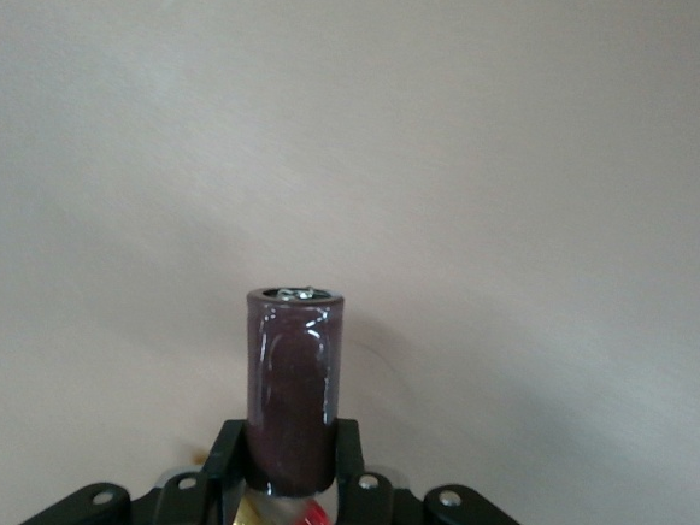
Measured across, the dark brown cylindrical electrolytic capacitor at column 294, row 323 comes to 2.7 cm.
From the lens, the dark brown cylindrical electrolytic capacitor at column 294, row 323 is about 13.4 cm away.
